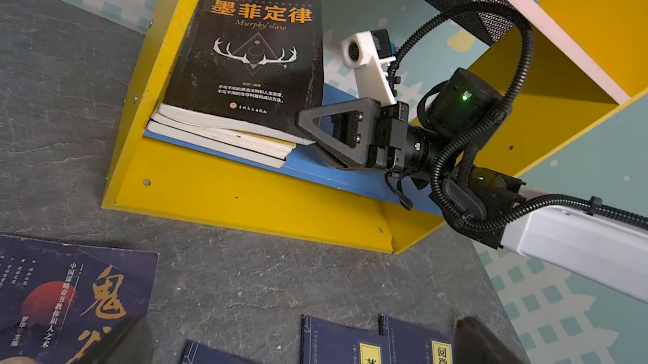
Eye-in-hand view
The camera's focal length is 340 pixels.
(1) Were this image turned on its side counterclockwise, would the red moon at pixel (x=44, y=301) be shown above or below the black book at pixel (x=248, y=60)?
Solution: below
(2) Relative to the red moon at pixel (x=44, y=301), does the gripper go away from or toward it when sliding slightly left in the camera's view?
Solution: toward
